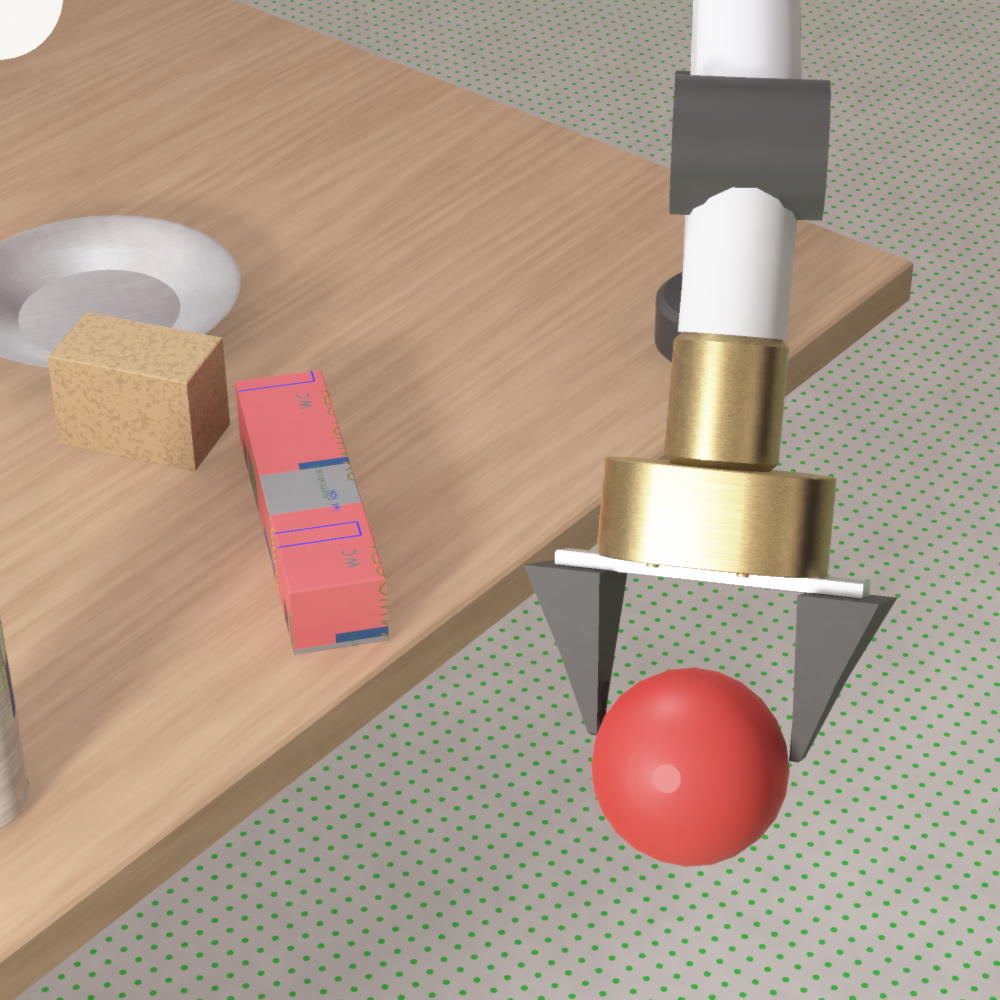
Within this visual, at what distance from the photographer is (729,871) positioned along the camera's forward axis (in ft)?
6.555

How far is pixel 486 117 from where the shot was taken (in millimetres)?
1646

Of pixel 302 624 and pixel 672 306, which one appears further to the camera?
pixel 672 306

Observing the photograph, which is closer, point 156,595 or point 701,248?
point 701,248

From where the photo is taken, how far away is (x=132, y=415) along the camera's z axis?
1321 mm

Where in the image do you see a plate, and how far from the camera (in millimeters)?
(109, 280), 1479 millimeters

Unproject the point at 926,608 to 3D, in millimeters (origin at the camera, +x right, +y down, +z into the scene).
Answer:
(390, 99, 2261)

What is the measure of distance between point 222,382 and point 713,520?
506 mm

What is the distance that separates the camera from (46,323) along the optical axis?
1441 millimetres

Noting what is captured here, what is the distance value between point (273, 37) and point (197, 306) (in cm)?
36.5

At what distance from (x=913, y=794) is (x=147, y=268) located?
89.3 centimetres

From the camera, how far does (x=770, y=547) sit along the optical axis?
0.893 meters

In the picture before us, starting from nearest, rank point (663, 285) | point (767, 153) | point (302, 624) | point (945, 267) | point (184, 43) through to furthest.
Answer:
point (767, 153)
point (302, 624)
point (663, 285)
point (184, 43)
point (945, 267)

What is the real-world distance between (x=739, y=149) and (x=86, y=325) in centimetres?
54.5

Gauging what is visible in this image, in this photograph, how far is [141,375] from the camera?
51.28 inches

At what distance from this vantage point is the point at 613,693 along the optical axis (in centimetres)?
217.1

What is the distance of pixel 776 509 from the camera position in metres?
0.892

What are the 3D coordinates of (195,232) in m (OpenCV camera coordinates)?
(-0.183, -0.161, 1.491)
